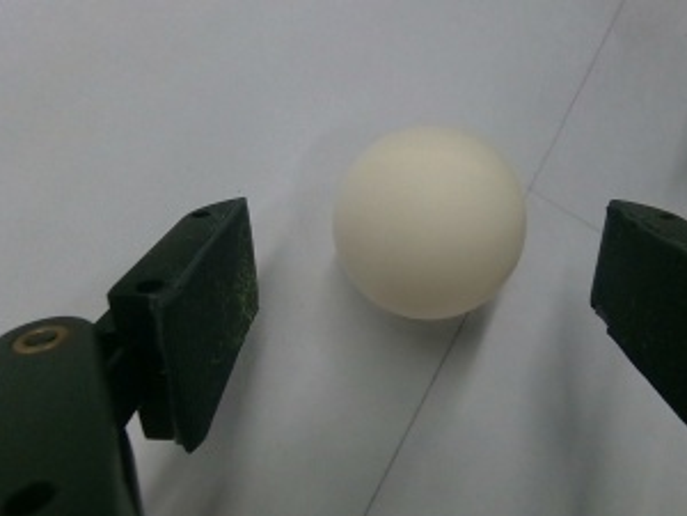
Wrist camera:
How wide is the small cream-white smooth ball at <429, 214> where the fingers would close on it?
1: 38 millimetres
2: 60 millimetres
3: 96 millimetres
Answer: 1
